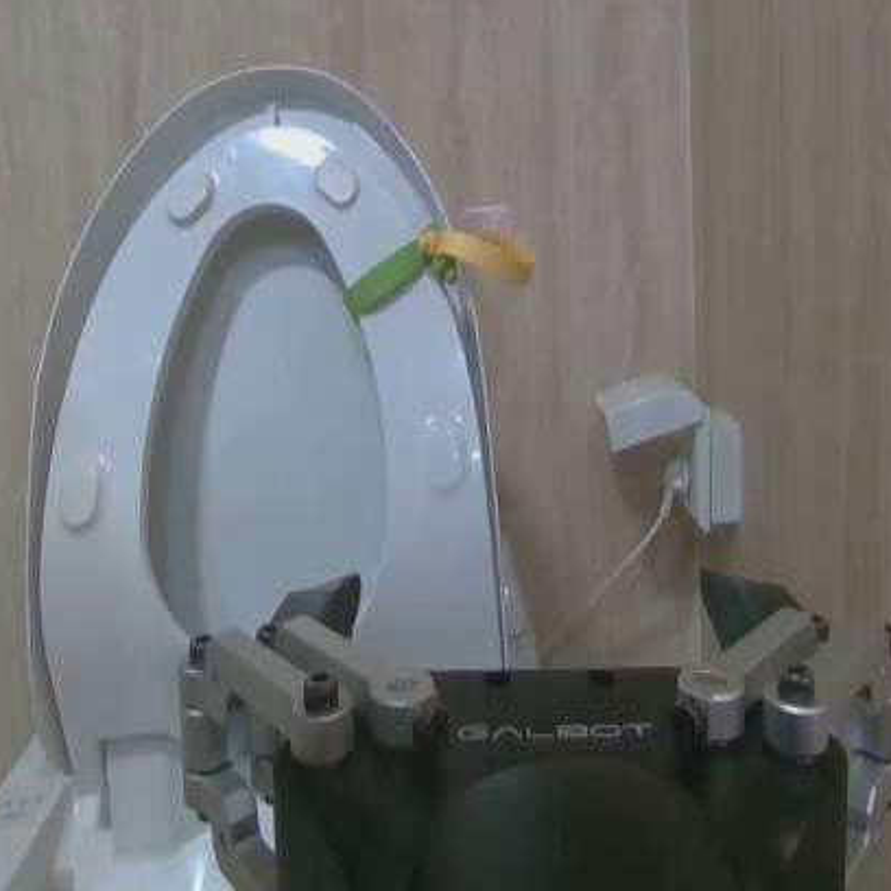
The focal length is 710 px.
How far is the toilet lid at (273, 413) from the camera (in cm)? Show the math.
Real size ≈ 36.5 cm
Endpoints: (34, 431), (483, 398)
Size in the image = √((483 - 34)² + (431 - 398)²) = 450 px
Distance = focal length · real size / size in the image = 710 · 36.5 / 450 = 57.6 cm
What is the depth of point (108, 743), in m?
0.59
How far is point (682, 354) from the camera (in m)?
0.95
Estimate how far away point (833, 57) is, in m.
0.58
